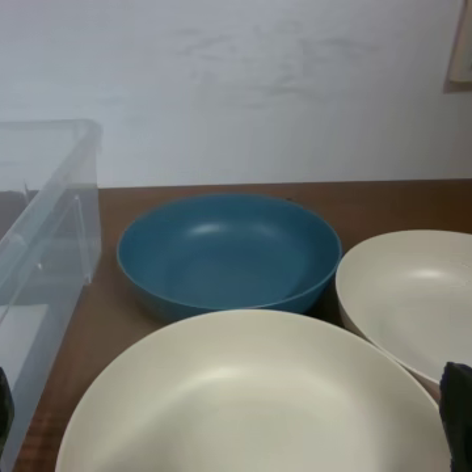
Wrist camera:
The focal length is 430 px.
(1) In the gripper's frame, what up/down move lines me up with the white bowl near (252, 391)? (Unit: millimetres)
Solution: down by 145
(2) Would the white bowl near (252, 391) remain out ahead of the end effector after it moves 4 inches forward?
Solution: yes
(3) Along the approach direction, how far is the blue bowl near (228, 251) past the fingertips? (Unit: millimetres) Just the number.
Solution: 337
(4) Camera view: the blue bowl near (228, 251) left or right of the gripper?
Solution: right
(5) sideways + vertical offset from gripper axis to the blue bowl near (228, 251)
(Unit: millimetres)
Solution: right by 12 and down by 135
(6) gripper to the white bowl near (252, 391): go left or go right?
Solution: right
